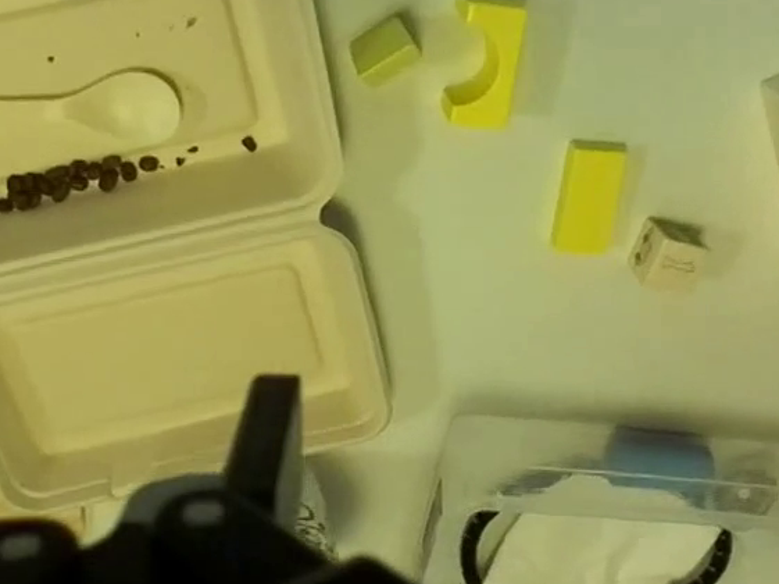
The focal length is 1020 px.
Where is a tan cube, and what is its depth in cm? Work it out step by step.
Position in the image: (671, 244)
Opposite edges: (634, 248), (704, 263)
Span in the image = √((704 - 634)² + (263 - 248)²) = 72 px
True span ≈ 3.9 cm
Distance = focal length · true span / span in the image = 1020 · 3.9 / 72 = 55.2 cm
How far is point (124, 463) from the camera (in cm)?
59.7
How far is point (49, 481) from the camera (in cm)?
59.4
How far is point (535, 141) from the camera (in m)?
0.548
